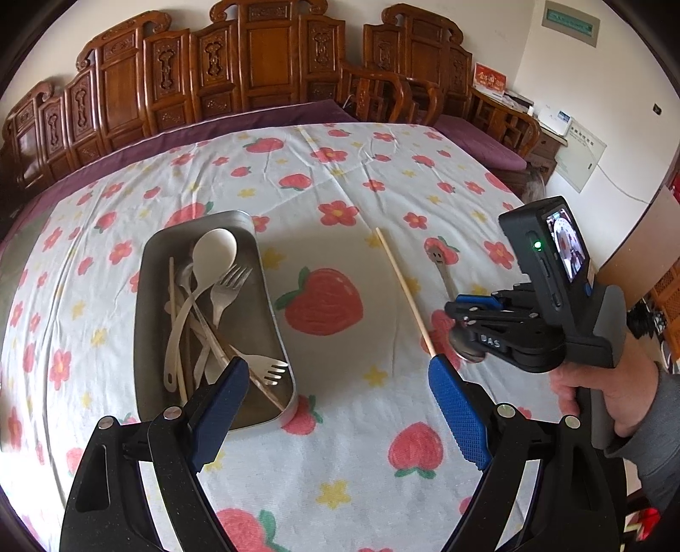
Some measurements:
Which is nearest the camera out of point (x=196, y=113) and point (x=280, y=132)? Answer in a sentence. The nearer one is point (x=280, y=132).
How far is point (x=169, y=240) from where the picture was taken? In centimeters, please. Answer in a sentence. It's roughly 23.3 centimetres from the lens.
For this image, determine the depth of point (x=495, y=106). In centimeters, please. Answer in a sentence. It's roughly 94.9 centimetres from the lens.
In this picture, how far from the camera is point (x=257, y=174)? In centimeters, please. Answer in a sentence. That's 38.1 centimetres.
